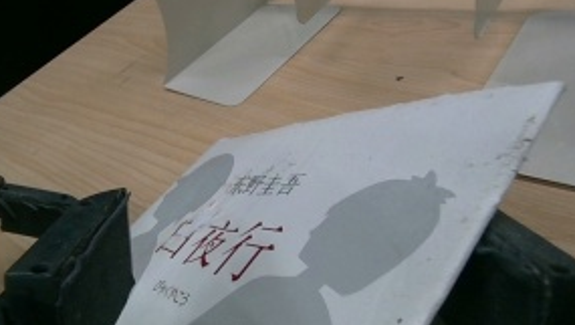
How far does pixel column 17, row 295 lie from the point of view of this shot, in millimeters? 57 millimeters.
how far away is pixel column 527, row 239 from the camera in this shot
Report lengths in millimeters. 76 millimeters.
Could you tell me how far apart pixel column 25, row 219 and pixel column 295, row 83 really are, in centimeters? 18.6 centimeters.
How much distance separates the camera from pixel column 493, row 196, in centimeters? 7.7 centimeters.
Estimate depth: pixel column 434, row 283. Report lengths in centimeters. 6.9 centimeters.
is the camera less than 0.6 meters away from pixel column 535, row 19 Yes.
